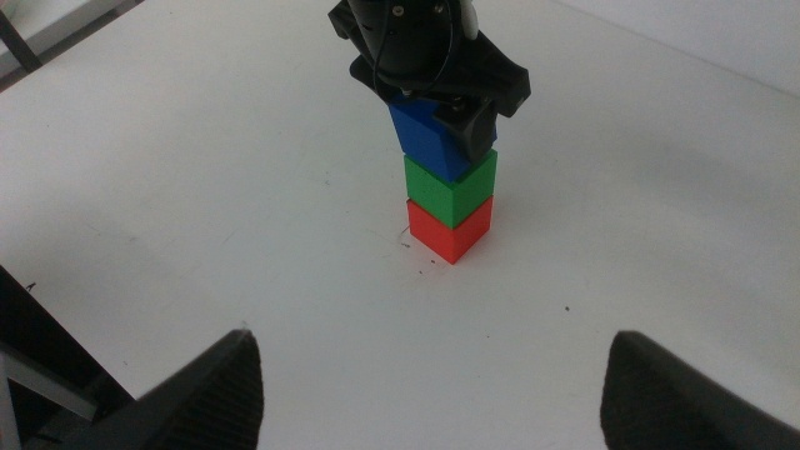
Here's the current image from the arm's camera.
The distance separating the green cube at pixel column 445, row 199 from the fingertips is 30.2 centimeters.
